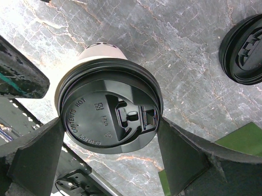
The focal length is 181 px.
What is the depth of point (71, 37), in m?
0.236
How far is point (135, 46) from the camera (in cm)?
24.6
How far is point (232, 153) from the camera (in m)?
0.076
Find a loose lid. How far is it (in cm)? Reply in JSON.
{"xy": [255, 48], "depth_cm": 23.4}
